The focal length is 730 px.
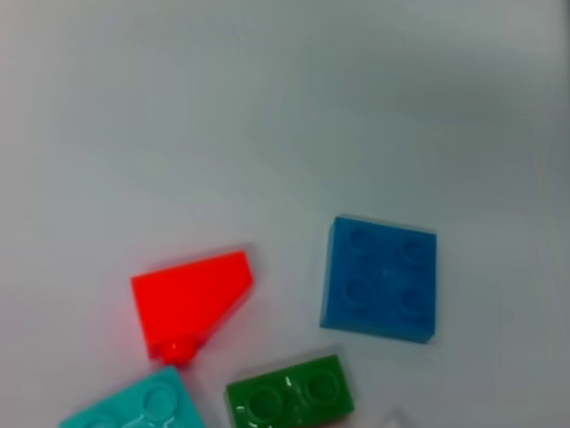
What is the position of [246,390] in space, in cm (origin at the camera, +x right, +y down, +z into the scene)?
(-1.0, 4.5, 19.1)

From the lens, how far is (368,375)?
0.665 feet

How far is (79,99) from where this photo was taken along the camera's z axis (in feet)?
0.74

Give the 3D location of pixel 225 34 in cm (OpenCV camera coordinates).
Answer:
(-2.0, -5.9, 24.2)

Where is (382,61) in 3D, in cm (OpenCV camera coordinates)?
(3.3, -5.2, 24.7)

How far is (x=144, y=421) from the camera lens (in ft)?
0.60

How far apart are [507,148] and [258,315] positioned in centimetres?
10.0

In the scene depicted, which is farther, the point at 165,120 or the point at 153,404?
the point at 165,120

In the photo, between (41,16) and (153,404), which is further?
(41,16)

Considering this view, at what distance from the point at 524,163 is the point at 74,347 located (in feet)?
0.48

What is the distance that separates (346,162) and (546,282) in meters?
0.07

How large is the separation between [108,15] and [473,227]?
13.5 cm

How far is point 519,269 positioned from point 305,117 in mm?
81

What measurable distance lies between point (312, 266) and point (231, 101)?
0.196 feet

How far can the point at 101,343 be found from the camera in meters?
0.20

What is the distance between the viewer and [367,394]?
0.658 ft

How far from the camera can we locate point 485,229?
226mm

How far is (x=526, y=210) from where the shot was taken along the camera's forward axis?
0.23m

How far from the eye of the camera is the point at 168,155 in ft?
0.73

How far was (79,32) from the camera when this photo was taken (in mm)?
235
